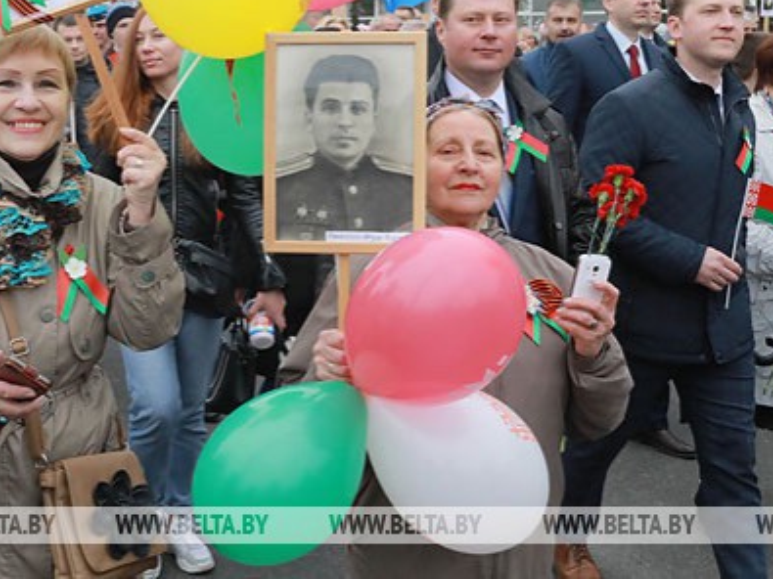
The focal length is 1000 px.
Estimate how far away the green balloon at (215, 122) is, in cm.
267.6
